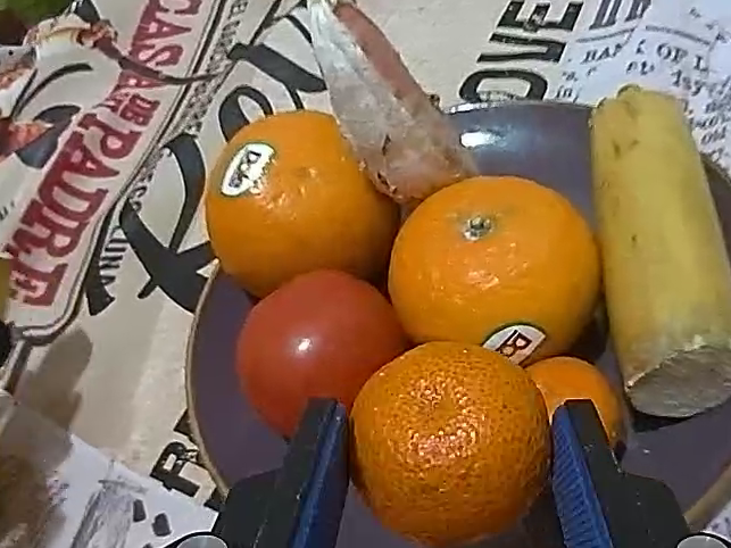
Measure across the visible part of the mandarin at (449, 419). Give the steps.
Physical size ≈ 3.6 cm
Edge pixels: (449, 342), (449, 547)
Apparent size = 547 - 342 = 205 px
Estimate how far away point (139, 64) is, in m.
0.41
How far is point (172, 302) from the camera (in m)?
0.27
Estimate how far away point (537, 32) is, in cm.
34.5
